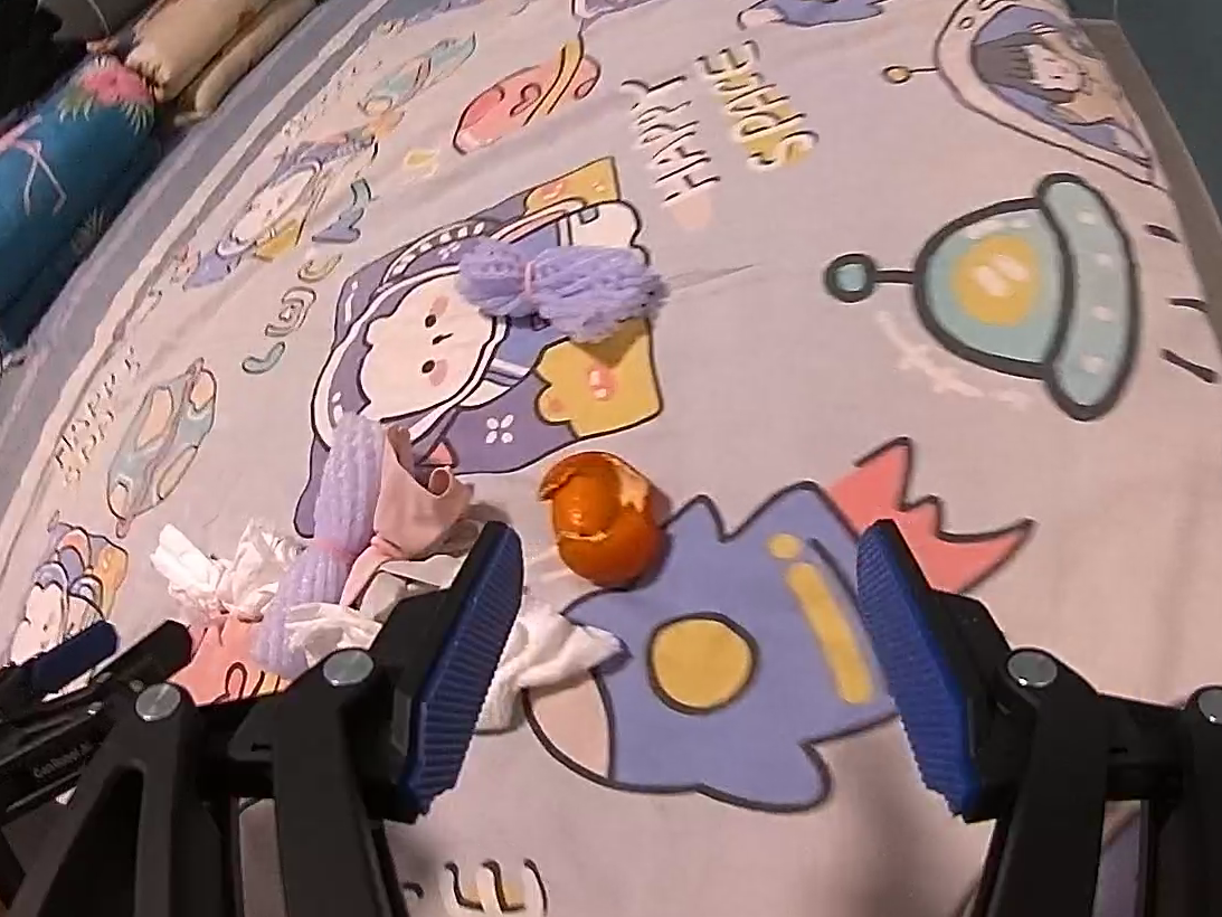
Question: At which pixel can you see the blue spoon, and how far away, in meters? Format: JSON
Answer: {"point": null, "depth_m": null}

